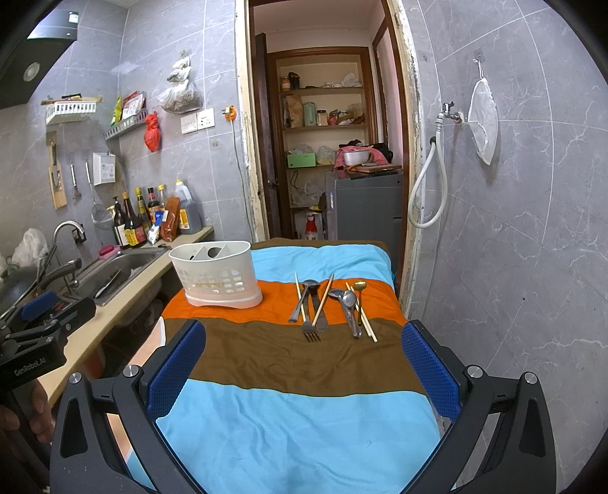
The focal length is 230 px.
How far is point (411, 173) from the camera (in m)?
0.904
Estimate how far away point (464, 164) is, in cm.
65.0
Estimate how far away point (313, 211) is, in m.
2.140
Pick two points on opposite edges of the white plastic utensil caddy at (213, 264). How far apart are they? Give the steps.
Physical size ~ 13.9 cm
Edge pixels: (211, 241), (219, 305)
Size in the image = sqrt((219 - 211)**2 + (305 - 241)**2) = 64 px
